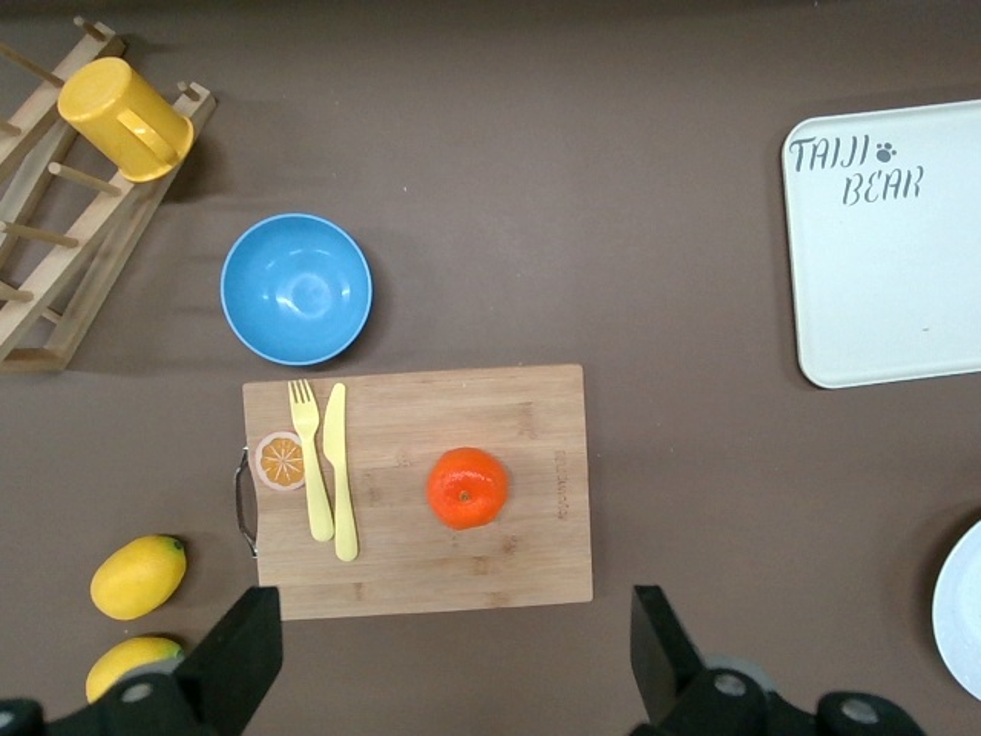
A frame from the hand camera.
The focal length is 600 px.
What's the actual width across the orange at (468, 479), in metres? -> Something like 0.070 m.
What's the actual width across the blue bowl, in metres? -> Something like 0.134 m.
which of the yellow mug and the wooden cutting board does the camera see from farther away -> I think the wooden cutting board.
Could you estimate how far the orange at (468, 479) is from the camera, in metres? -> Estimated at 0.520 m.
I'd like to know the distance between the orange at (468, 479) and the plate at (958, 583). Measure in metres. -> It's about 0.503 m.
The plate at (958, 583) is how far from the camera, in metres? -> 0.587 m.
